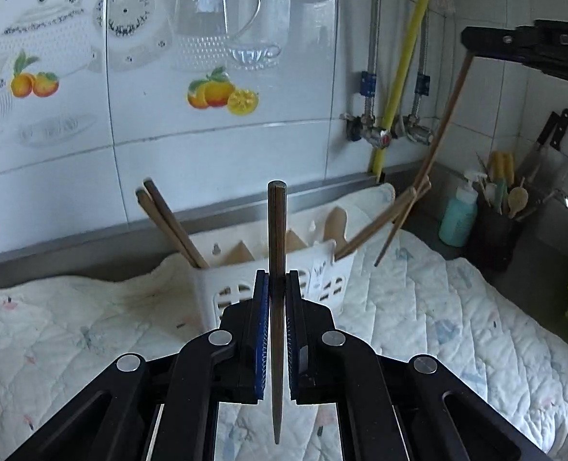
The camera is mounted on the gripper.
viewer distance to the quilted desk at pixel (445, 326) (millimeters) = 368
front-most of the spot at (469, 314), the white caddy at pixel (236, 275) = white caddy at pixel (236, 275)
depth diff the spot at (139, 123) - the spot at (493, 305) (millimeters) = -83
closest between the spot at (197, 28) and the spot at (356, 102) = spot at (197, 28)
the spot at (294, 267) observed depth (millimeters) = 295
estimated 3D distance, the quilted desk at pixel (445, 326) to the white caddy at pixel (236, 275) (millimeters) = 307
